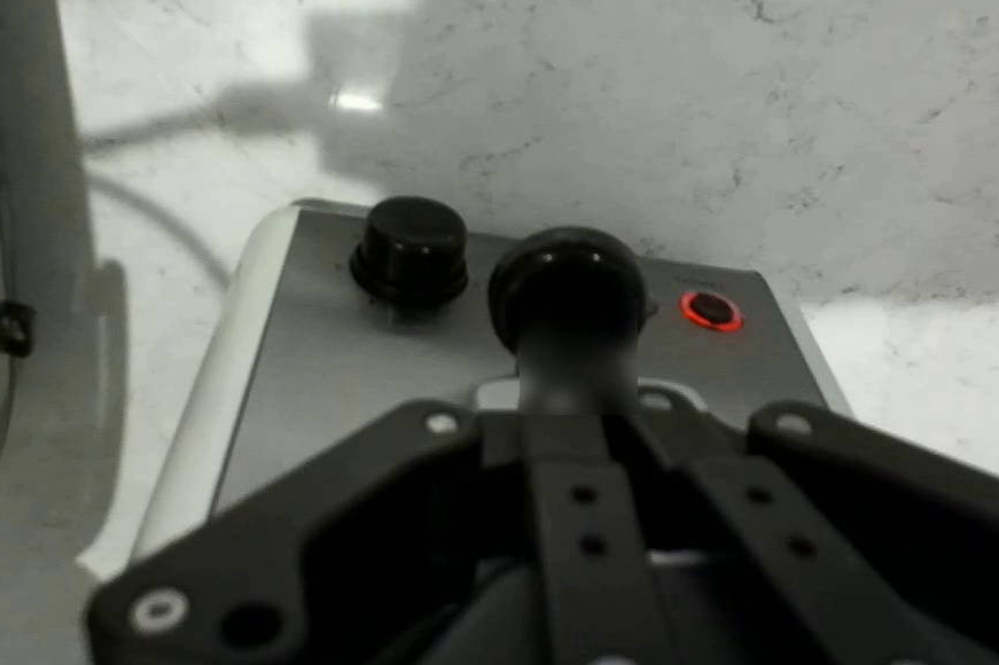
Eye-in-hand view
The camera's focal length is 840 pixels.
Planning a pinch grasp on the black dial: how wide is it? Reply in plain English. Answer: It measures about 0.027 m.
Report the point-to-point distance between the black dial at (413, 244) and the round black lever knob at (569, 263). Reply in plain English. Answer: Estimated: 0.043 m.
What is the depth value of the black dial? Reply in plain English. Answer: 0.193 m.
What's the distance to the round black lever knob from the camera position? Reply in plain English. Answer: Roughly 0.163 m from the viewpoint.
